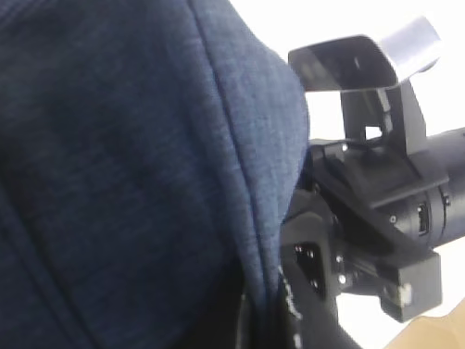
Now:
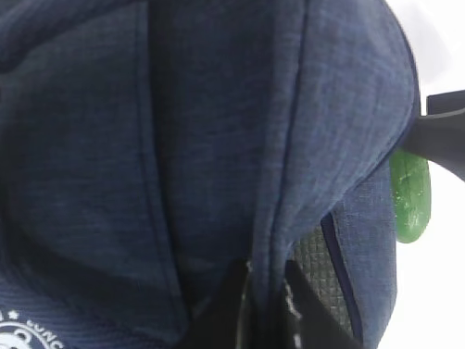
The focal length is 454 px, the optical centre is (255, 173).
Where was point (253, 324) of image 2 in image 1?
on the gripper
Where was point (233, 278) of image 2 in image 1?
on the gripper
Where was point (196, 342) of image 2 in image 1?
on the gripper
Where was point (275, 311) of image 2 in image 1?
on the gripper
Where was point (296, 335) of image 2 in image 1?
on the gripper
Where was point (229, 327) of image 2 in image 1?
on the gripper
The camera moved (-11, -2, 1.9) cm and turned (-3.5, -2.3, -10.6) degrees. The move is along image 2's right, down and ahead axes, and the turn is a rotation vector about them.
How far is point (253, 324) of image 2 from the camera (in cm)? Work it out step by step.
In image 1: it moves with the camera, so can't triangulate
Depth ≈ 8.5 cm
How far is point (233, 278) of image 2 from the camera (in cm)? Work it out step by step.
In image 1: it moves with the camera, so can't triangulate
Depth ≈ 10.4 cm
